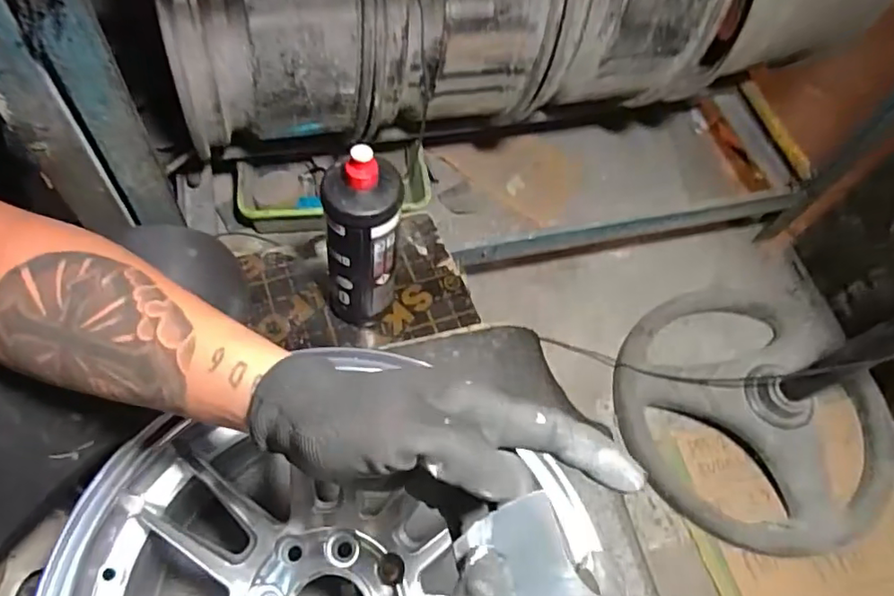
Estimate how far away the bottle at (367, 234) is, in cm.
62.7
